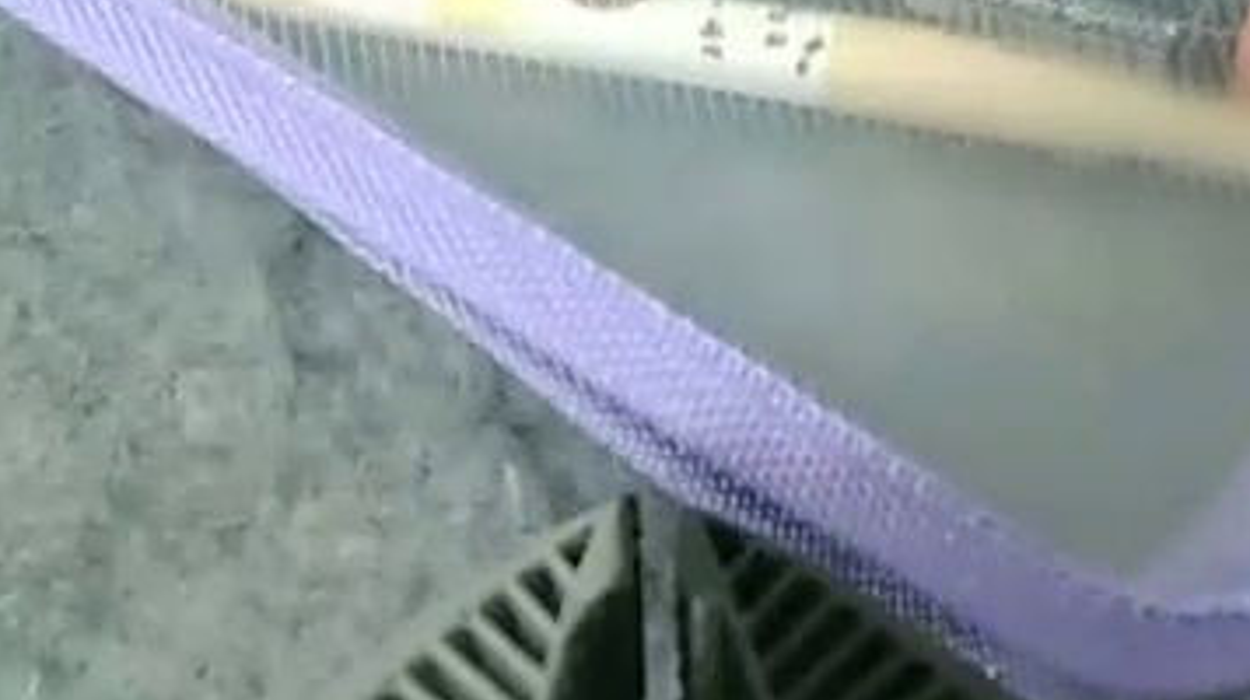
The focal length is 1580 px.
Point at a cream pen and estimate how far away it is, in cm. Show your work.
Position in the image: (901, 75)
Endpoints: (789, 104), (806, 11)
Size in the image = √((806 - 789)² + (104 - 11)²) = 95 px
Real size ≈ 1.1 cm
Distance = focal length × real size / size in the image = 1580 × 1.1 / 95 = 18.3 cm
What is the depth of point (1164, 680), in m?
0.140
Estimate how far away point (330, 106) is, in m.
0.157
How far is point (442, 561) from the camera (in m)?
0.163
